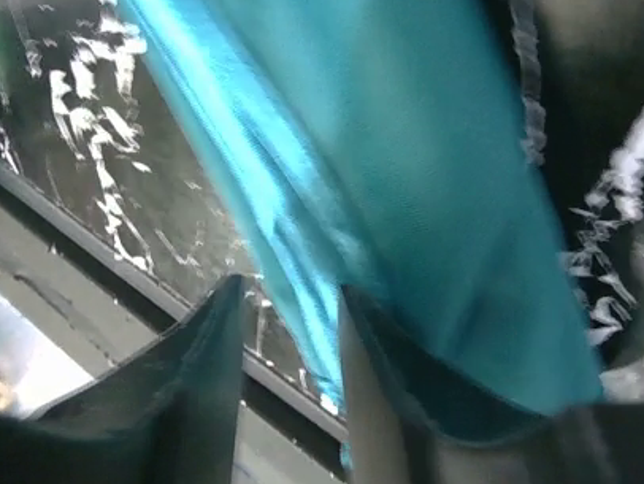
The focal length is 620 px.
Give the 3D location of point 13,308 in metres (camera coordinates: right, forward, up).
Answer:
(-0.225, 0.443, -0.049)

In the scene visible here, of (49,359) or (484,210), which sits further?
(49,359)

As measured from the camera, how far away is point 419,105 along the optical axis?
0.112 m

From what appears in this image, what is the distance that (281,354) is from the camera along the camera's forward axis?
233 millimetres

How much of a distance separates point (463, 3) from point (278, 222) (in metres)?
0.067

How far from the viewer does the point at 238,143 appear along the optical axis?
0.465ft

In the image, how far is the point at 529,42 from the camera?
0.109 metres

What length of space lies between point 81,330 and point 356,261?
0.275 meters

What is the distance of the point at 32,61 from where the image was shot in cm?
22.2

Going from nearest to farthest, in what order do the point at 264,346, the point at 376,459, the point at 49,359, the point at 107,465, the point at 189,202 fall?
1. the point at 107,465
2. the point at 376,459
3. the point at 189,202
4. the point at 264,346
5. the point at 49,359

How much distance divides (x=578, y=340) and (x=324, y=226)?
0.189 feet

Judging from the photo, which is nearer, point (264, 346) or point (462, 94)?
point (462, 94)

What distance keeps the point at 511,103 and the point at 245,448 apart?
241 millimetres

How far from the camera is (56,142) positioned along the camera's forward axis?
0.818 ft

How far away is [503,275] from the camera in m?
0.124

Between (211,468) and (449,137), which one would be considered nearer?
(211,468)

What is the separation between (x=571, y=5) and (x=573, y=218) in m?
0.042

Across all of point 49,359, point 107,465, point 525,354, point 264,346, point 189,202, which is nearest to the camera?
point 107,465

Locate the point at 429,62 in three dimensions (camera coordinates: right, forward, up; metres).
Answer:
(0.019, 0.109, 0.032)

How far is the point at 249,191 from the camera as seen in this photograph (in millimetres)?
151

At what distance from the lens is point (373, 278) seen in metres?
0.138

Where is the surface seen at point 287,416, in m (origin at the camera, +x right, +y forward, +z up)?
(-0.015, 0.267, -0.074)

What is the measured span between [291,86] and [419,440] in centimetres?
8.3
